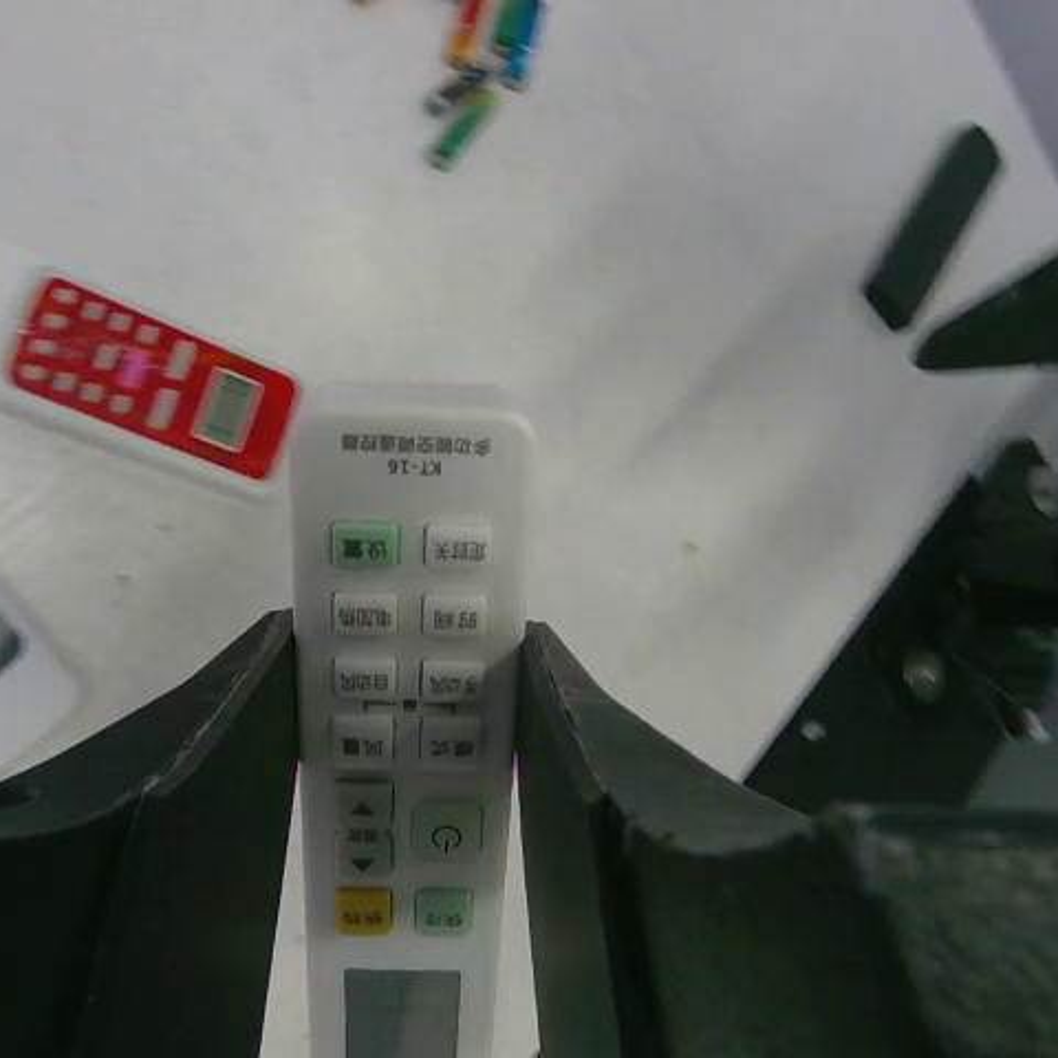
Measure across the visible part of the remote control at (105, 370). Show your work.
True span ≈ 4.9 cm
Edge pixels: (79, 438), (131, 306)
Span in the image = √((131 − 79)² + (438 − 306)²) = 142 px
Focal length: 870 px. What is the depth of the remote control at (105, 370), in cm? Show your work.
Depth = focal length × true span / span in the image = 870 × 4.9 / 142 = 30.0 cm
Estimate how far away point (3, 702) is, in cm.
27.7
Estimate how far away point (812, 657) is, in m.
0.457
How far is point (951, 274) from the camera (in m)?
0.524
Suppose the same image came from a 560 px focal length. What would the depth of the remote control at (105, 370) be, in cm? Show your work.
Depth = focal length × true span / span in the image = 560 × 4.9 / 142 = 19.3 cm
